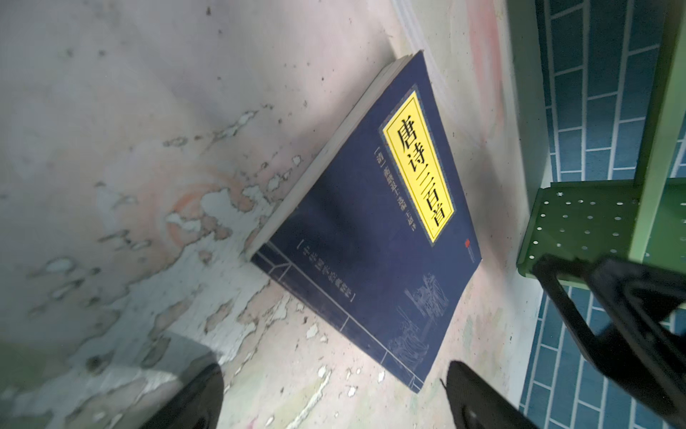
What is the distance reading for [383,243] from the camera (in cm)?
12.9

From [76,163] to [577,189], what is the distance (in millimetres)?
635

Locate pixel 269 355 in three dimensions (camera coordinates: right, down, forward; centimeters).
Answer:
(-3.0, 5.4, 11.2)

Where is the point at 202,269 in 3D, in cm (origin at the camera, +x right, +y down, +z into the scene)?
(-5.0, 1.3, 9.0)

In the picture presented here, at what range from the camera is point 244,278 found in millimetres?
101

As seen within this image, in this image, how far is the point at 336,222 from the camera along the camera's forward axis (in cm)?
10.4

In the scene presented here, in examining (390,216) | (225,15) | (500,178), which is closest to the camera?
(225,15)

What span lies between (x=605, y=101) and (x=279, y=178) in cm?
63.8

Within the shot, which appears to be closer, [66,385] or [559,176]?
[66,385]

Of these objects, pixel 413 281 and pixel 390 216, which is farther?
pixel 413 281

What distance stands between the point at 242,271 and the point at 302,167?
5.2 cm

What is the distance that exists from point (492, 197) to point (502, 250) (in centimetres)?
10.7

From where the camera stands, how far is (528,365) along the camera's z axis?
64.7 centimetres

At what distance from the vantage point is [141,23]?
0.237 ft

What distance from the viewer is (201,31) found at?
0.270 feet

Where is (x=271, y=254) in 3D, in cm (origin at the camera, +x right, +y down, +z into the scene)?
(-2.3, 0.8, 8.7)

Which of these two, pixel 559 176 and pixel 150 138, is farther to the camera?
pixel 559 176

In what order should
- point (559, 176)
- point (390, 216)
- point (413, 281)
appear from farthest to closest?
point (559, 176), point (413, 281), point (390, 216)

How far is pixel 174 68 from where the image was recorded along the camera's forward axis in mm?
78

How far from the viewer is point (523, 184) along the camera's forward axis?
41.0cm

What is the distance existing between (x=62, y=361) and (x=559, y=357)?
0.898 meters

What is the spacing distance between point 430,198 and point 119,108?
149 mm

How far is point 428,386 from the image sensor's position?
0.234 m
